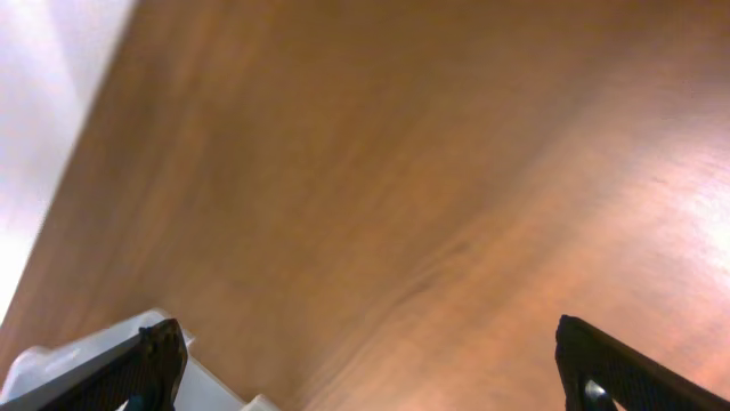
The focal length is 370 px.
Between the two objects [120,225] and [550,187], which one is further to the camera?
[120,225]

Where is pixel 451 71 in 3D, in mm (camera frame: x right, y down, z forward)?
(78, -116, 323)

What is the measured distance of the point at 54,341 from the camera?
0.508 m

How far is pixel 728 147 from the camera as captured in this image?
0.284 m

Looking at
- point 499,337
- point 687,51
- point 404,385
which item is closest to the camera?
point 687,51

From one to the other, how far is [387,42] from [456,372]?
0.325 meters

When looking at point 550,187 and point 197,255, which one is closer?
point 550,187

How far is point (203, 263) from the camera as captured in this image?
1.387 ft

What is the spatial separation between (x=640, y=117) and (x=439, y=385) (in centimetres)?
30.5

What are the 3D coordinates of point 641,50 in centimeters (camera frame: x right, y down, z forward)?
(21.9, -12.0, 28.7)

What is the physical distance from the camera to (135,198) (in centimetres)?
43.2

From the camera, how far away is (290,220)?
38.6 centimetres

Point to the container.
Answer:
[92, 341]

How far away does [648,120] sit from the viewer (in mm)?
293

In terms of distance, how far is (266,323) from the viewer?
0.417 m

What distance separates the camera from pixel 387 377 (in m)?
0.391

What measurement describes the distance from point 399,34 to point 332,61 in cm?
6.6

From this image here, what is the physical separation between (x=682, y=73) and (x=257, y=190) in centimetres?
38.3
